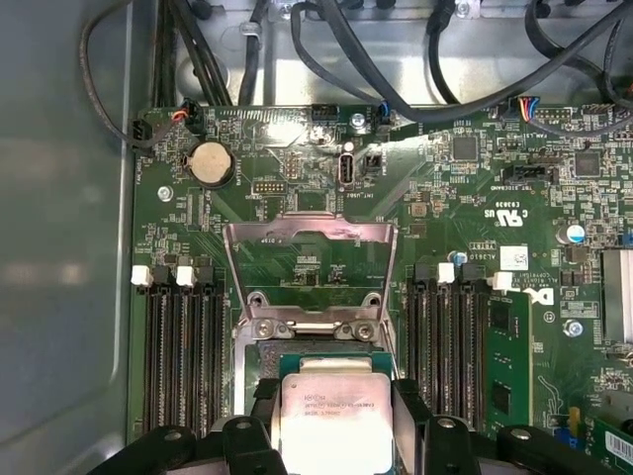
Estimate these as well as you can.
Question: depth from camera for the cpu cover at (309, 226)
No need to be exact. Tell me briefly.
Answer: 0.19 m or so.

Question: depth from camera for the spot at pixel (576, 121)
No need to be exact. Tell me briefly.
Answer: 0.19 m or so.

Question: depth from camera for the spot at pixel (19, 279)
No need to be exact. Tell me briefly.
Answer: 0.13 m or so.

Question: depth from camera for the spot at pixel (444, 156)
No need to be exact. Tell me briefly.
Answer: 0.19 m or so.

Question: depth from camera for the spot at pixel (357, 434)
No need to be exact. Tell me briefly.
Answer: 0.15 m or so.

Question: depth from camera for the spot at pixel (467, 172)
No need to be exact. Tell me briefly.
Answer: 0.19 m or so.

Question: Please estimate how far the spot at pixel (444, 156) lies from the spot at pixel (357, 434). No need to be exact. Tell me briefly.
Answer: ~0.13 m

